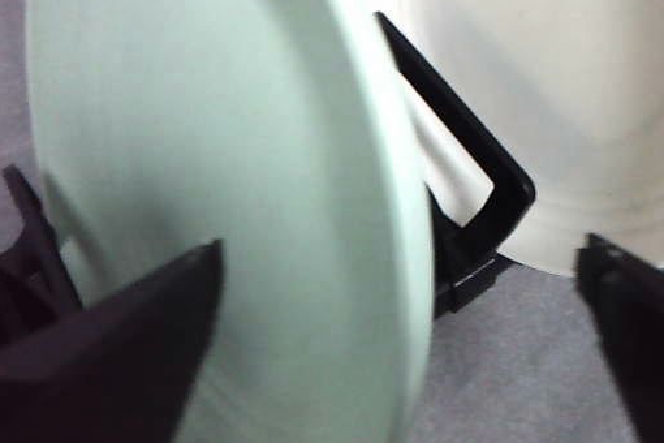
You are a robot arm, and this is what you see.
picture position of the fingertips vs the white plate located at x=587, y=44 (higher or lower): Lower.
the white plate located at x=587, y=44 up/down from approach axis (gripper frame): 0.027 m up.
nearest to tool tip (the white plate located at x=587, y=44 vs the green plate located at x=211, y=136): The green plate.
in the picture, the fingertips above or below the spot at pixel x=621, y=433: Above.
